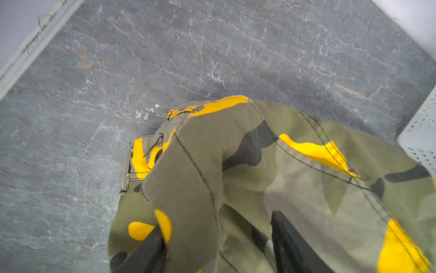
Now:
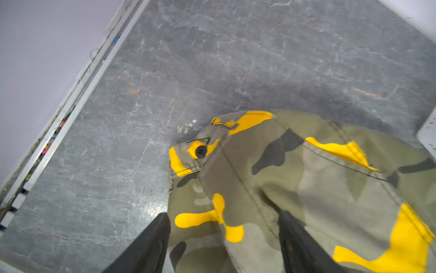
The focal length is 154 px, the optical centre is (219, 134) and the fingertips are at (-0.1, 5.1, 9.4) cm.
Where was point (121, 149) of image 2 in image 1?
[63, 133]
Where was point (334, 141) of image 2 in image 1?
[310, 140]
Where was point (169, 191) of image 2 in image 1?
[122, 192]
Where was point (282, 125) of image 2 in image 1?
[259, 112]
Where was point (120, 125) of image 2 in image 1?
[65, 103]
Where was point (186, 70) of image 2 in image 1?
[150, 47]
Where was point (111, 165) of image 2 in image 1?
[49, 150]
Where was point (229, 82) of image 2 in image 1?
[200, 65]
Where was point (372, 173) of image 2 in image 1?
[353, 179]
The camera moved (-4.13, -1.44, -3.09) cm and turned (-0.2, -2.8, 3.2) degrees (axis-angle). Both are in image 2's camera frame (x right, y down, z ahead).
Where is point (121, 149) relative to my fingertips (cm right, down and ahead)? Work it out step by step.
In image 1: (63, 133)
Lens distortion: small
With the camera's turn undone = (63, 133) rotated by (0.2, 2.8, -3.2) degrees = (78, 141)
Parallax in x = 78 - 121 = -43 px
Pixels from centre = 78 - 219 = -141 px
Depth = (focal length * move right - pixels from centre * move ahead) / parallax = (154 * (-4.13) - (-141) * (-3.09)) / (-43) = (-636.02 - 435.69) / (-43) = -1071.71 / (-43) = 24.9 cm
Right of the camera ≈ -16.1 cm
Down from the camera ≈ 2.3 cm
Offset = (right, down, depth) - fingertips = (-16.1, 2.3, 24.9) - (-0.1, 5.1, 9.4) = (-16.0, -2.8, 15.5) cm
Would the fingertips close on that exact spot? no
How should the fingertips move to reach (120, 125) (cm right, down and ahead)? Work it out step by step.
In image 1: (65, 103)
Lens distortion: small
With the camera's turn undone = (65, 103) rotated by (0.2, 2.8, -3.2) degrees = (78, 112)
Parallax in x = 78 - 120 = -42 px
Pixels from centre = 78 - 219 = -141 px
Depth = (focal length * move right - pixels from centre * move ahead) / parallax = (154 * (-4.13) - (-141) * (-3.09)) / (-42) = (-636.02 - 435.69) / (-42) = -1071.71 / (-42) = 25.5 cm
Right of the camera = (x - centre x) * depth / focal length = (120 - 219) * 25.5 / 154 = -16.4 cm
Down from the camera = (y - centre y) * depth / focal length = (125 - 134) * 25.5 / 154 = -1.5 cm
Offset = (right, down, depth) - fingertips = (-16.4, -1.5, 25.5) - (-0.1, 5.1, 9.4) = (-16.3, -6.6, 16.1) cm
Would the fingertips close on that exact spot? no
